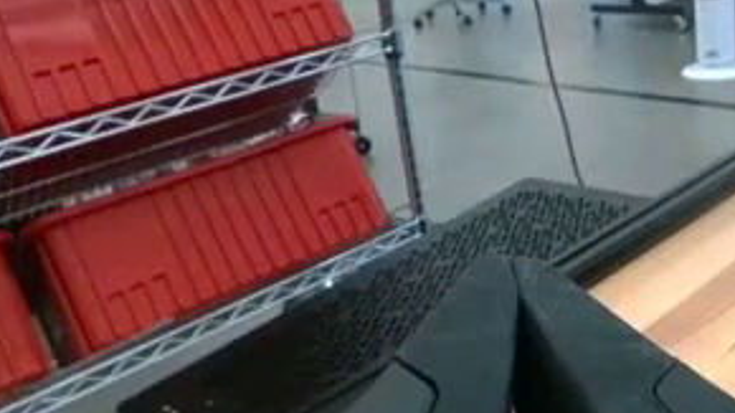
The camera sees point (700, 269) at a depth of 482 millimetres.
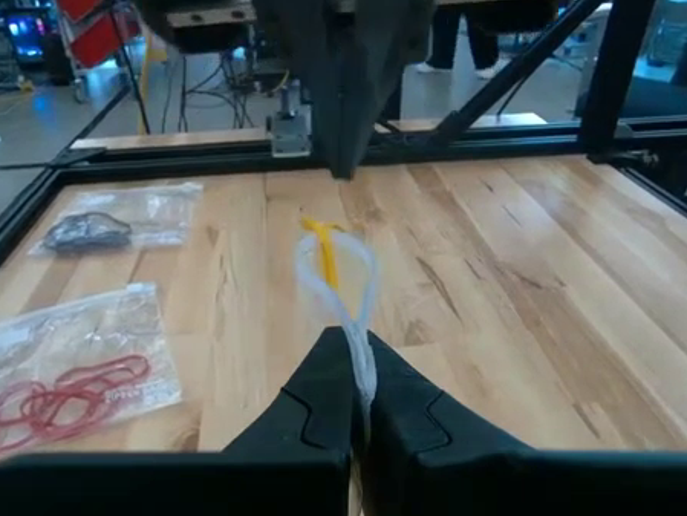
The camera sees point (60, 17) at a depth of 3379 millimetres.
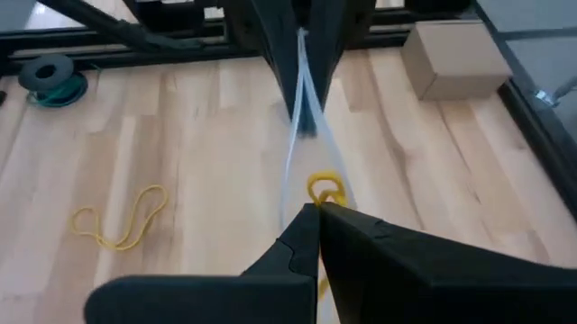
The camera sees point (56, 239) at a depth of 315 millimetres.
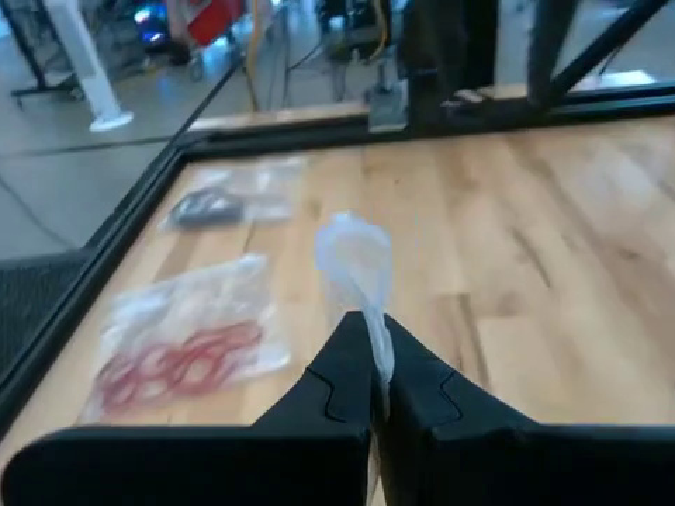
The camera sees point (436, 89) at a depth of 630 millimetres.
